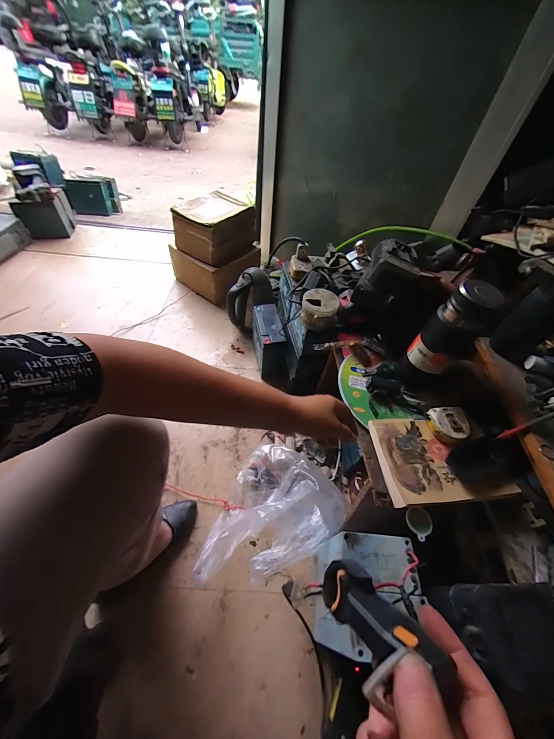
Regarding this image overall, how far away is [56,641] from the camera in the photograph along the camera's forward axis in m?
0.299

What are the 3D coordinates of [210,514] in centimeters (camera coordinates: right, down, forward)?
(-16.0, 35.3, 69.0)

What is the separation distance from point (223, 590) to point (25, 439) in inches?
22.81

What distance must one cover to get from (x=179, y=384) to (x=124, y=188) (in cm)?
247.2

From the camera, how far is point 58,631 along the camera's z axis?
0.302m

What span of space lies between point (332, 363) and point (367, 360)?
0.282ft

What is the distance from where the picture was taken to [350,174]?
3.423 ft

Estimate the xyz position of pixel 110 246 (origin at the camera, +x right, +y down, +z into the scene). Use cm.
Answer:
(-80.7, -59.8, 137.9)

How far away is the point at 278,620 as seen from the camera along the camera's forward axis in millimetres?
580

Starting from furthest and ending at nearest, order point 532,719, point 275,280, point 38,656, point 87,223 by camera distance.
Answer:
point 87,223 > point 275,280 > point 532,719 > point 38,656

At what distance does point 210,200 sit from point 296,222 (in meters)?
0.360

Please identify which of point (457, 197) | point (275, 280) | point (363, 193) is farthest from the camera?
point (275, 280)

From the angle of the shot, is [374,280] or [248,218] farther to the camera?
[248,218]

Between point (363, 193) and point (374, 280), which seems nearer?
point (374, 280)

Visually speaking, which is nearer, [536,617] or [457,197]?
[536,617]

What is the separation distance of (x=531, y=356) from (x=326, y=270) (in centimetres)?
48.8

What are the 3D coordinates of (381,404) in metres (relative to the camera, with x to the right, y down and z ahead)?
(0.215, 0.072, 0.584)

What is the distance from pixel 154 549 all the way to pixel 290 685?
35.7cm

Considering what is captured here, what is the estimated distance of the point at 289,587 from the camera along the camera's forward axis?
0.511m

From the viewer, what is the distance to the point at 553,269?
17.46 inches

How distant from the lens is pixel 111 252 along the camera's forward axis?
1345mm

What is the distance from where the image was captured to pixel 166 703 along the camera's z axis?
1.627 feet

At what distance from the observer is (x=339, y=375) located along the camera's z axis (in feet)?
2.002
